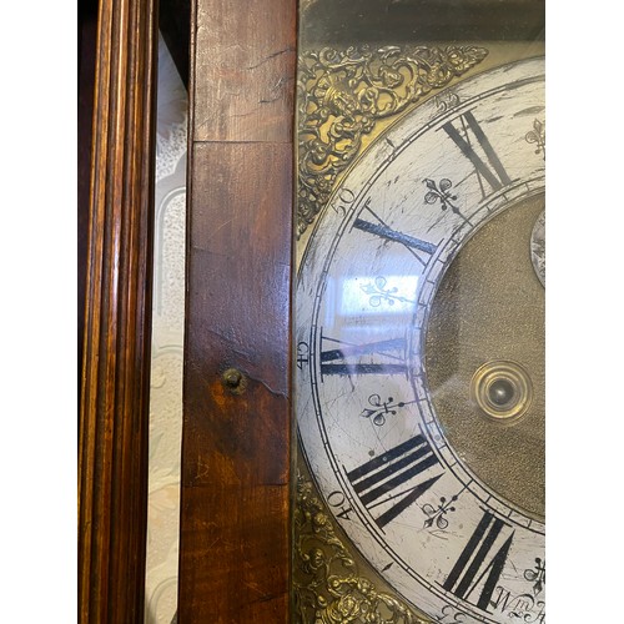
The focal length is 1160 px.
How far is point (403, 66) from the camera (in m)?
0.534
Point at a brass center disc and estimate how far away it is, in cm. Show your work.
Location: (494, 357)
Edges: (489, 222), (497, 494)
Apparent size = √((497 − 489)² + (494 − 222)²) = 272 px
Real size ≈ 12.0 cm
Distance = focal length × real size / apparent size = 1160 × 12.0 / 272 = 51.2 cm
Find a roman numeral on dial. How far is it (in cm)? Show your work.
Location: (479, 563)
Edges: (466, 599), (498, 518)
Apparent size = √((498 − 466)² + (599 − 518)²) = 87 px
Real size ≈ 3.9 cm
Distance = focal length × real size / apparent size = 1160 × 3.9 / 87 = 52.0 cm
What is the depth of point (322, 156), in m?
0.536
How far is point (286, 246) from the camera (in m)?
0.526
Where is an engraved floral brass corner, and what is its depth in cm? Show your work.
Location: (360, 105)
Edges: (297, 200), (454, 45)
Apparent size = √((454 − 297)² + (200 − 45)²) = 221 px
Real size ≈ 10.2 cm
Distance = focal length × real size / apparent size = 1160 × 10.2 / 221 = 53.5 cm
